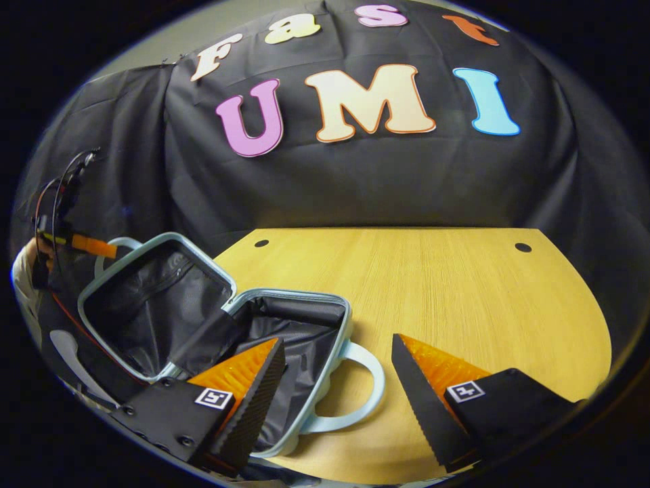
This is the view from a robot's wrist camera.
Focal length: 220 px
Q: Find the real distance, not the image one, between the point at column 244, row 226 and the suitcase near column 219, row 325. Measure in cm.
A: They're about 60.6 cm apart.
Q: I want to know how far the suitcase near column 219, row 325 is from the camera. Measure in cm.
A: Approximately 31.1 cm.
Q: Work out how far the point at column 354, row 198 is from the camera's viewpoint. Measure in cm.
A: The point at column 354, row 198 sits about 68.3 cm away.
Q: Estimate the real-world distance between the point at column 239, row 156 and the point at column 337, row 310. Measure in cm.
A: roughly 69.4 cm
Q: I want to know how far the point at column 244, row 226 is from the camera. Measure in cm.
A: 84.9 cm from the camera.
